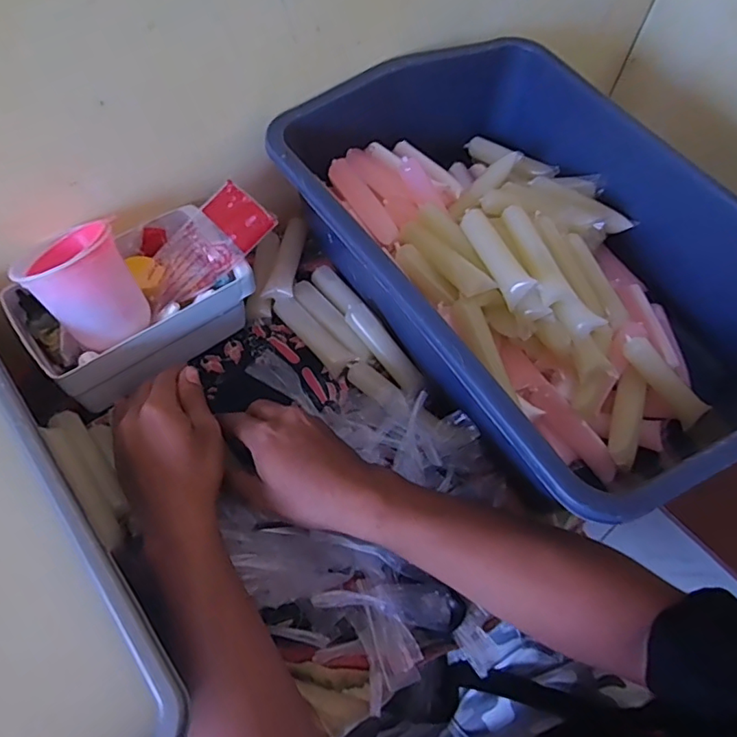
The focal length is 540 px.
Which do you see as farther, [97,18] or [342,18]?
[342,18]

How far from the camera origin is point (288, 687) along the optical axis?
0.378 m

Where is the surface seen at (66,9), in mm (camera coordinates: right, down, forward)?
(-205, -245, 368)

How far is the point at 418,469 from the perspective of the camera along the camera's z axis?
477 millimetres

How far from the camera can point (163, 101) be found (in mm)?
450

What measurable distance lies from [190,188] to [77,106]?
0.380ft

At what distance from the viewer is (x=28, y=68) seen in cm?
38.1

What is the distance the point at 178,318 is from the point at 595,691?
51.2cm

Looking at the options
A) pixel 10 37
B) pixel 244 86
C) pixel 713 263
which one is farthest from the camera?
pixel 713 263

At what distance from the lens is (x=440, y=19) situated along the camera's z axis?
59.1cm

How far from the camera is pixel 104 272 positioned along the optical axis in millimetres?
444

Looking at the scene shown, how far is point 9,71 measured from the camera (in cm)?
37.5

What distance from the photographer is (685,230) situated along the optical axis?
0.553 m

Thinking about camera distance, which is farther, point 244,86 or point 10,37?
point 244,86

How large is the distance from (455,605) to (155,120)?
47.6cm

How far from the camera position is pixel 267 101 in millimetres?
511

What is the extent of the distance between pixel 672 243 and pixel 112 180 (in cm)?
55.4

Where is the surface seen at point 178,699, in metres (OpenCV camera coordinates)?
(-0.107, 0.186, 0.304)

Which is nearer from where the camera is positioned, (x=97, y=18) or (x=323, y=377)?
(x=97, y=18)

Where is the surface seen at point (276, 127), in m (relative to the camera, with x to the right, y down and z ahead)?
(-0.089, -0.234, 0.526)

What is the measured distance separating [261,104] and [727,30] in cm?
76.6

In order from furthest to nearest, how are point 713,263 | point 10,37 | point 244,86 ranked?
point 713,263 → point 244,86 → point 10,37

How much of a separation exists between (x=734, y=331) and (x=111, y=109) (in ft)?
2.022
